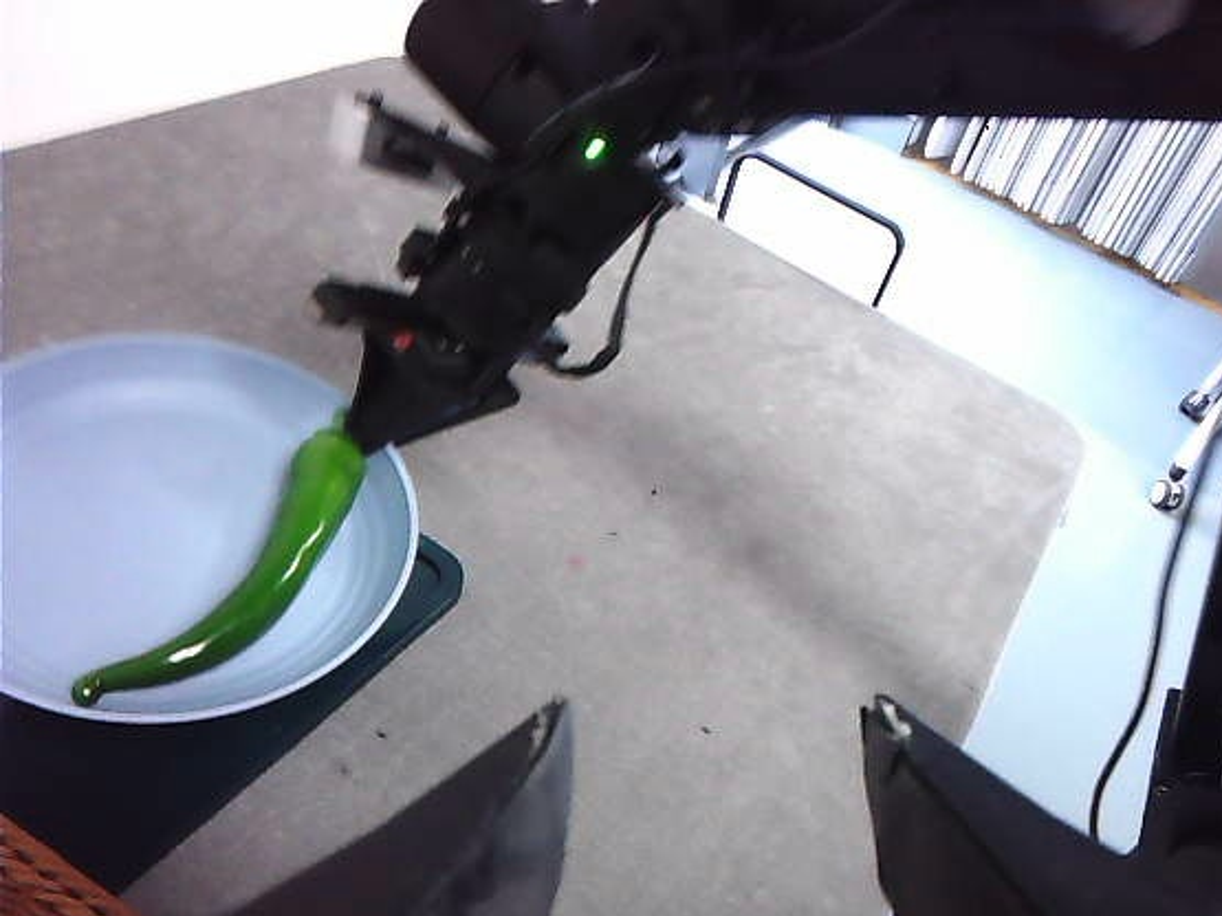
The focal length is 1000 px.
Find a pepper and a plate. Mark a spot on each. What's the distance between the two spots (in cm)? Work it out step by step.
Pepper: pixel (254, 584), depth ≈ 46.3 cm
Plate: pixel (157, 483), depth ≈ 48.4 cm
Offset in the image plane ≈ 7.3 cm
Depth offset = 48.4 - 46.3 = 2.1 cm
Total distance = √(offset in the image plane² + depth offset²) = √(7.3² + 2.1²) = 7.6 cm
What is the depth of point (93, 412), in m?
0.476
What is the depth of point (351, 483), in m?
0.491
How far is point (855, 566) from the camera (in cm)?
68.0
